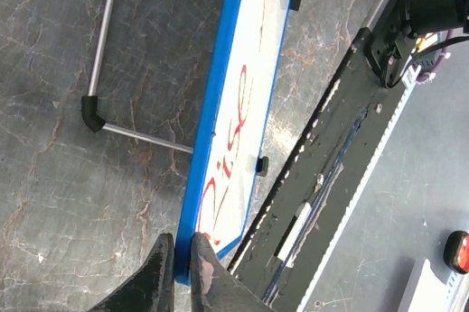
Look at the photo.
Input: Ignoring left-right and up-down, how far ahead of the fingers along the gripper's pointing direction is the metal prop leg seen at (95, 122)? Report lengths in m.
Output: 0.134 m.
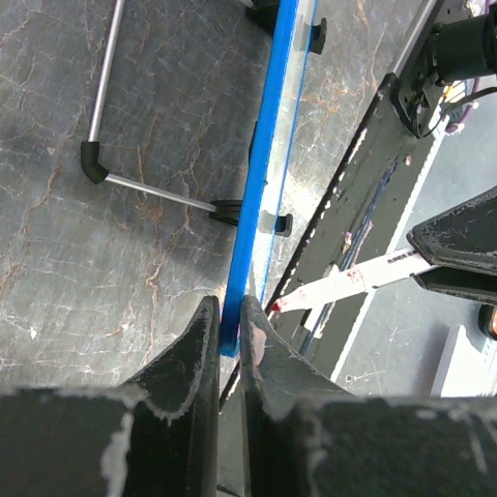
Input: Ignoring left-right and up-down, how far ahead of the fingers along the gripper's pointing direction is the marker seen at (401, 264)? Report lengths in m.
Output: 0.008 m.
